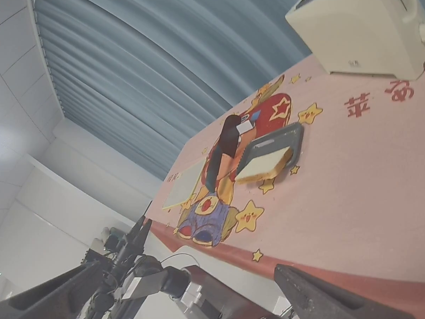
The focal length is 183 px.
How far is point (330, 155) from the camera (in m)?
0.23
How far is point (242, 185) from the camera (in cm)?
38.4
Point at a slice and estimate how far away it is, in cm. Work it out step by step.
Position in the image: (264, 164)
Edge pixels: (234, 178), (287, 160)
Size in the image = sqrt((287 - 234)**2 + (178 - 160)**2) = 56 px
True size ~ 10.0 cm
Distance = focal length * true size / size in the image = 183 * 10.0 / 56 = 32.7 cm
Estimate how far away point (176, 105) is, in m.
1.69
